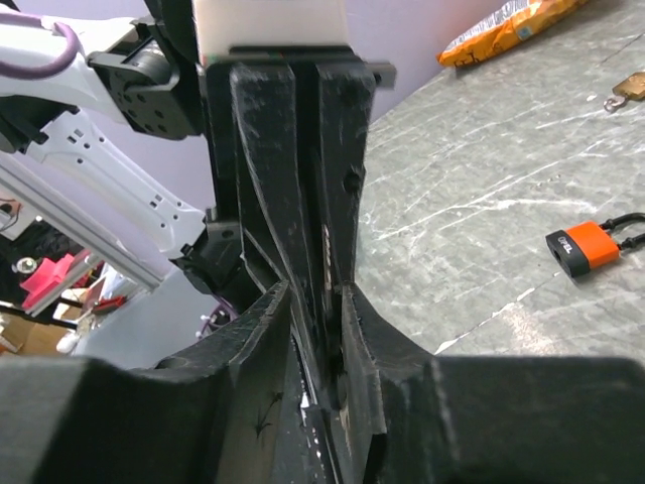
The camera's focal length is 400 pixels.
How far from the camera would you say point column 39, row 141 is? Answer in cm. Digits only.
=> 39.7
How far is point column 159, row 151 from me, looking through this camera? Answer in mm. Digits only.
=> 745
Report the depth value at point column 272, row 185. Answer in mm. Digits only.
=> 148
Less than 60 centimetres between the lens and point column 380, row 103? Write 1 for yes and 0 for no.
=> 0
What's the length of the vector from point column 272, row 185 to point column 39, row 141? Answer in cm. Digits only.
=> 37.7
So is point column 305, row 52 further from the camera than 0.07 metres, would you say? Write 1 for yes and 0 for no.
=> 1
